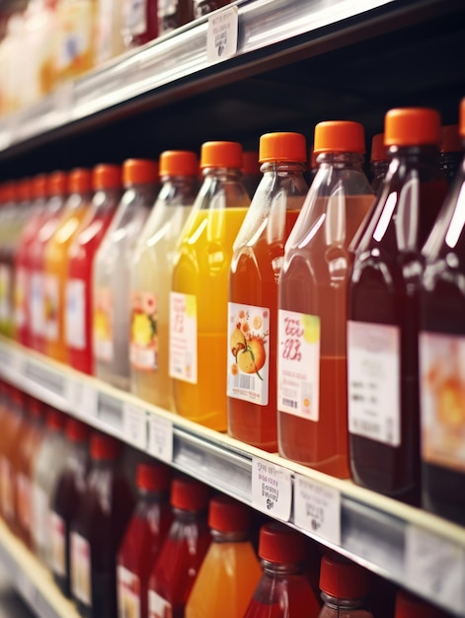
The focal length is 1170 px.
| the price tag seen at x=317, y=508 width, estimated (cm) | 4 |
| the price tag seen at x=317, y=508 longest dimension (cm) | 5 |
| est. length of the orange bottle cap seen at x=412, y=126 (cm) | 4 |
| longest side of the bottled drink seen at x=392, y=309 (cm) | 25 |
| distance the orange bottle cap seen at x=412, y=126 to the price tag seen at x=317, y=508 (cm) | 27 |
